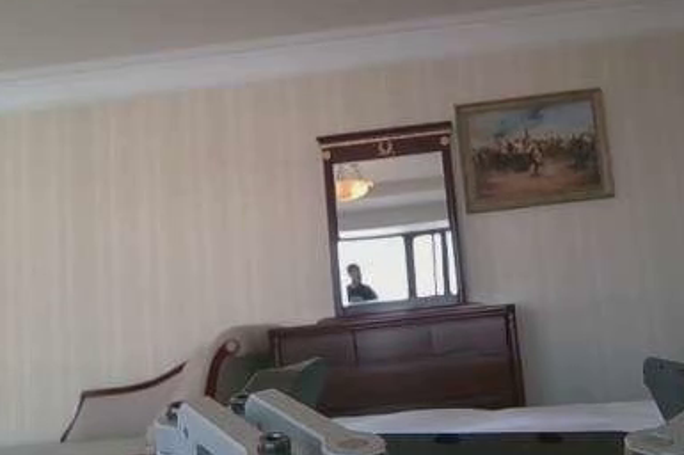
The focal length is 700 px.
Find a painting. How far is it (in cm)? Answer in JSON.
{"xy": [533, 150], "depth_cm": 386.8}
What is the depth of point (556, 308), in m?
3.757
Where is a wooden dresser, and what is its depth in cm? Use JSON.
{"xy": [450, 354], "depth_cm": 328.5}
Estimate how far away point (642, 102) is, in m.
3.881
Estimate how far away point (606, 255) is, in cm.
378.0
